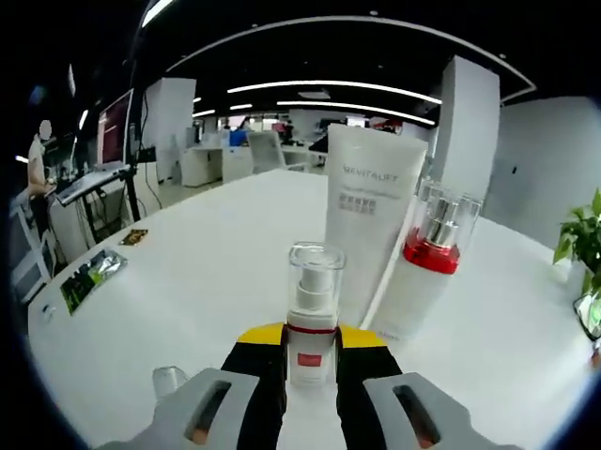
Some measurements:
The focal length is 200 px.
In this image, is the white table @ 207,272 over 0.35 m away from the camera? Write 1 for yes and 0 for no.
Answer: 0
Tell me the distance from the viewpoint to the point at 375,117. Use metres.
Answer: 4.484 m
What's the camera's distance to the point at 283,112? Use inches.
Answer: 192.9 in
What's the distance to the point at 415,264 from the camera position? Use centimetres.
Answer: 10.5 cm
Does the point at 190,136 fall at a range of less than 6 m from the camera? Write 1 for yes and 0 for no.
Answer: 1
